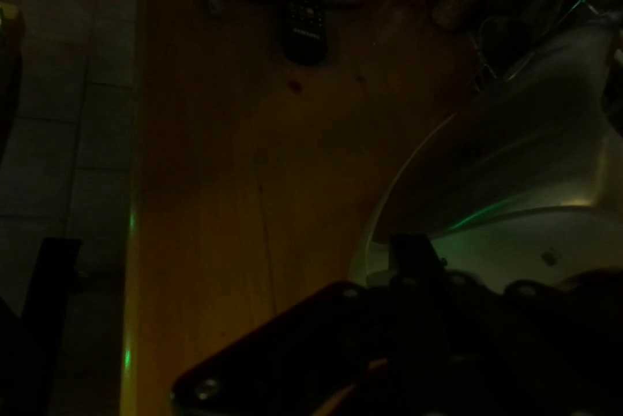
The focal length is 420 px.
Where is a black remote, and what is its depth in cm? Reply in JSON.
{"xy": [302, 21], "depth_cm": 39.2}
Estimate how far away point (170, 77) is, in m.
0.333
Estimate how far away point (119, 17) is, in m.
1.432
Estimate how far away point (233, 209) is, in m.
0.299
